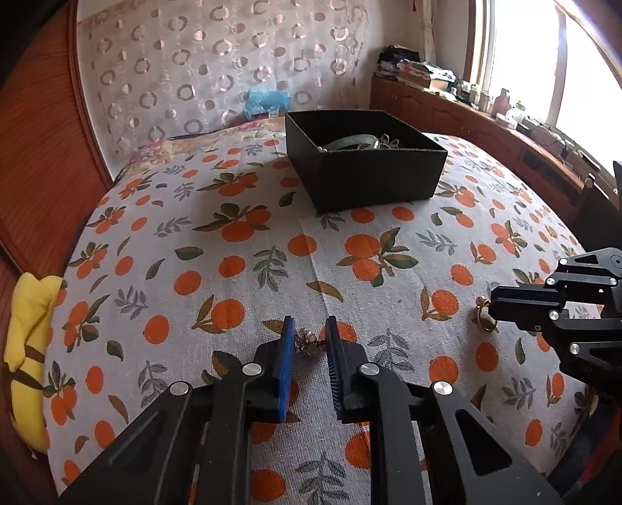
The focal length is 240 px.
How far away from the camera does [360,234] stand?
0.18 metres

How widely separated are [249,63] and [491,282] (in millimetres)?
2074

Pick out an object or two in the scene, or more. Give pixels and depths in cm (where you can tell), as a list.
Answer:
- green bangle (350, 141)
- open black box (366, 171): 17.5 cm
- small pearl-and-metal brooch-like trinket (307, 344): 12.7 cm
- yellow cushion (29, 350)
- orange-print bedspread (241, 272): 15.9 cm

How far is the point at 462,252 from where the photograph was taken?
0.17 meters

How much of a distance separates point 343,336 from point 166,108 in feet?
6.89

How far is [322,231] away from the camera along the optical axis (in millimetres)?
185

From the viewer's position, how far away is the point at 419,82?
4.049 ft

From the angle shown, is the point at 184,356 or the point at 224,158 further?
the point at 224,158

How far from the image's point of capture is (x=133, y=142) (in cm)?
139.2

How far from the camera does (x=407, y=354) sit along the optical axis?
12.2 centimetres

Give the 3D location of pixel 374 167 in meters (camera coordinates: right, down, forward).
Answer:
(0.050, -0.076, 0.174)

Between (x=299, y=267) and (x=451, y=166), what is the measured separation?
27.9 centimetres

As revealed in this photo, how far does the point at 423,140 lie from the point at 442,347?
197 millimetres

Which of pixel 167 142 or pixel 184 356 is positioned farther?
pixel 167 142

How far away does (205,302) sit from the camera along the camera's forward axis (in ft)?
0.47

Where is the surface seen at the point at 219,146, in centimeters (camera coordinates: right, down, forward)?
(-43.9, -57.1, 99.7)

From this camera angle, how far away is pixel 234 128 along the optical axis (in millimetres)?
1128

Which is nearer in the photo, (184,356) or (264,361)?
(264,361)
